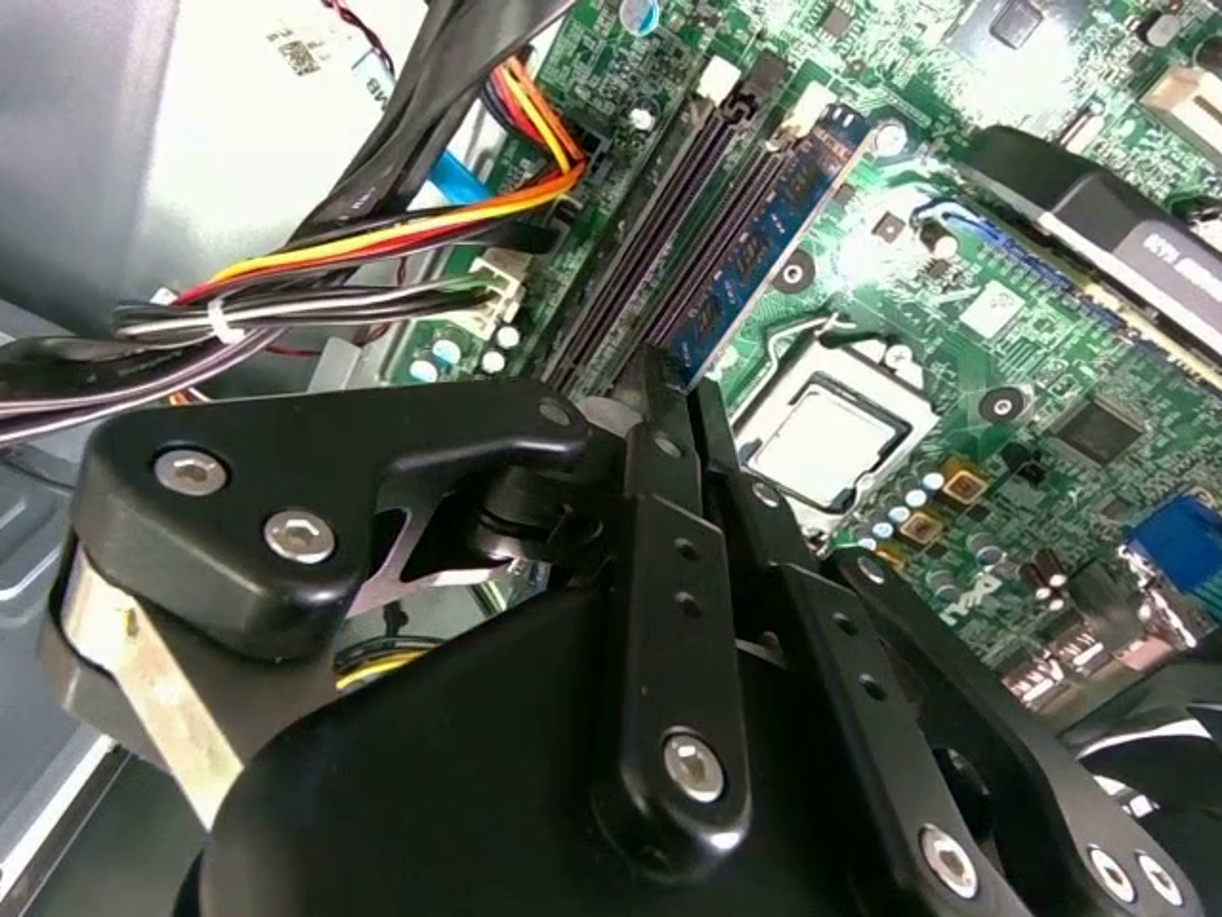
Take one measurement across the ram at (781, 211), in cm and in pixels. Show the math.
Physical size ~ 6.3 cm
Edge pixels: (680, 364), (849, 110)
Apparent size = sqrt((849 - 680)**2 + (364 - 110)**2) = 305 px
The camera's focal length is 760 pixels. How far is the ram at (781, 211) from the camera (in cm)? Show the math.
Depth = focal length * physical size / apparent size = 760 * 6.3 / 305 = 15.7 cm
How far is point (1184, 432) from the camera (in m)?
0.218
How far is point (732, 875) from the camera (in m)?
0.065
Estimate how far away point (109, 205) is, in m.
0.221
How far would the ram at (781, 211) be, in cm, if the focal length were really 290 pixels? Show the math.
Depth = focal length * physical size / apparent size = 290 * 6.3 / 305 = 6.0 cm
